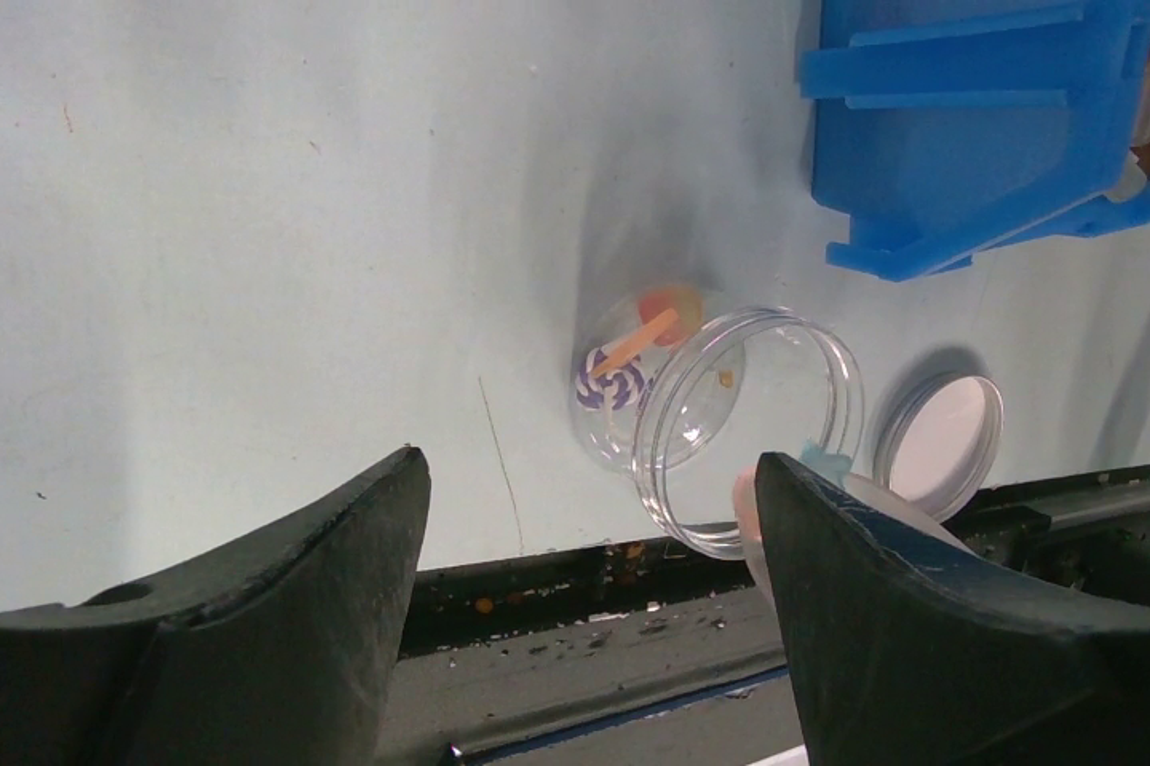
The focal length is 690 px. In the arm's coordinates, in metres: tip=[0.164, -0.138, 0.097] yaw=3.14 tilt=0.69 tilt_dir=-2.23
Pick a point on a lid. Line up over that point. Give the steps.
Lid: pixel (939, 438)
Where the gripper would land: (464, 351)
Offset right in the picture ≈ 0.251 m
Offset up in the picture ≈ -0.085 m
Picture right, in the arm's axes = (cos(yaw), sin(yaw)) = (cos(3.14), sin(3.14)) = (-1.000, 0.002)
Picture up, in the arm's axes = (-sin(yaw), cos(yaw)) = (-0.002, -1.000)
Move = offset right · picture right + offset up · picture up = 0.251 · (-1.000, 0.002) + (-0.085) · (-0.002, -1.000) = (-0.251, 0.086) m
Goal = tip + move = (0.164, -0.138) + (-0.251, 0.086) = (-0.087, -0.052) m
Length of the move = √((-0.251)² + 0.086²) = 0.265 m
Lined up already (within 0.02 m)? 0.265 ≥ 0.02, so no
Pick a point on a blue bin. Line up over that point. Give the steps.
Blue bin: pixel (973, 91)
Where the gripper would land: (464, 351)
Offset right in the picture ≈ 0.126 m
Offset up in the picture ≈ 0.078 m
Picture right, in the arm's axes = (cos(yaw), sin(yaw)) = (cos(3.14), sin(3.14)) = (-1.000, 0.002)
Picture up, in the arm's axes = (-sin(yaw), cos(yaw)) = (-0.002, -1.000)
Move = offset right · picture right + offset up · picture up = 0.126 · (-1.000, 0.002) + 0.078 · (-0.002, -1.000) = (-0.126, -0.078) m
Goal = tip + move = (0.164, -0.138) + (-0.126, -0.078) = (0.038, -0.216) m
Length of the move = √((-0.126)² + (-0.078)²) = 0.148 m
Lined up already (within 0.02 m)? 0.148 ≥ 0.02, so no
